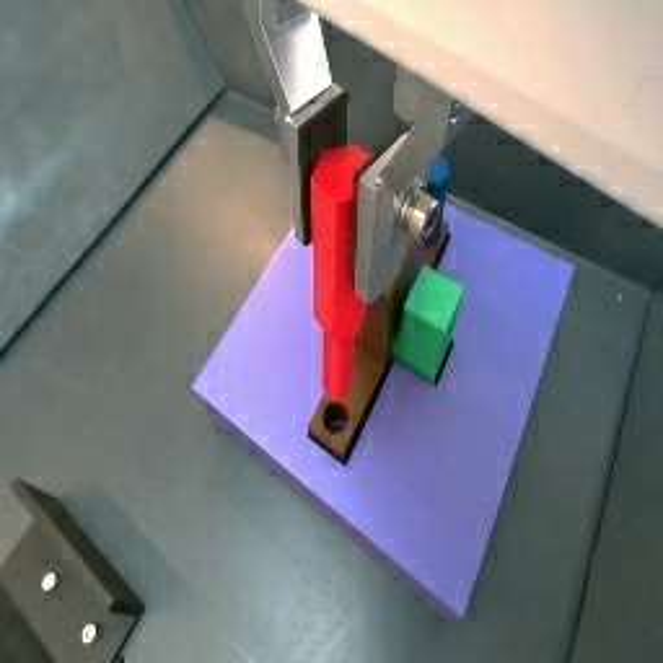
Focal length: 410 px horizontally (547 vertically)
(1) Is the spot at (304, 441) nearer the camera than the spot at (415, 563) is? (Y/N)
Solution: N
(2) Is the spot at (125, 154) nearer the camera than the spot at (252, 521) is? (Y/N)
Solution: N
(3) Give me the depth of the spot at (542, 167). In m, please.
Solution: Around 0.37 meters
(4) Please tell me the depth of the spot at (24, 449) as seen from the camera. In m, please.
Solution: Around 0.38 meters
